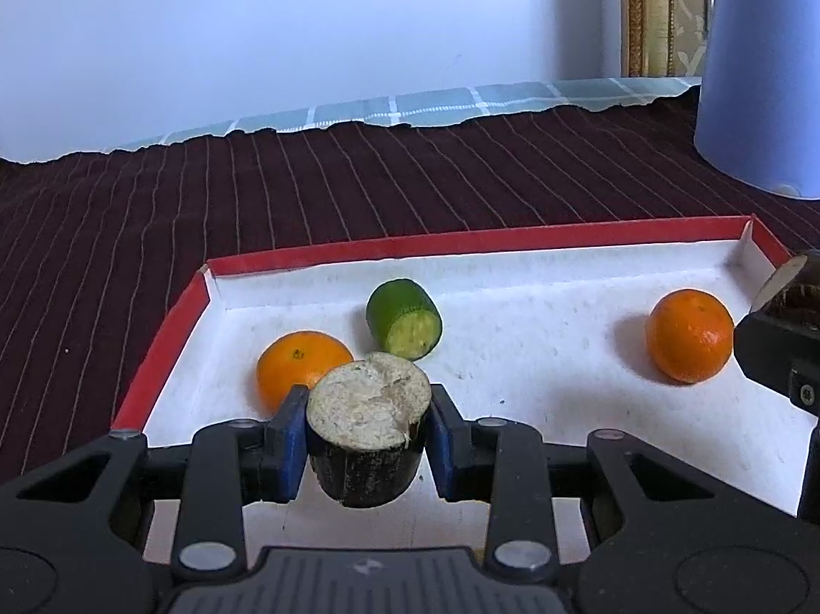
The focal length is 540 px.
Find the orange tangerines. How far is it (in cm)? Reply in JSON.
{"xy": [300, 369], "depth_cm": 21.0}
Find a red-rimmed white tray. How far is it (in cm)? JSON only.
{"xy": [171, 323], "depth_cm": 24.1}
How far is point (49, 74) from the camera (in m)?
0.808
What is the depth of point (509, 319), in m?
0.257
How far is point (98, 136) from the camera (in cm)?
87.8
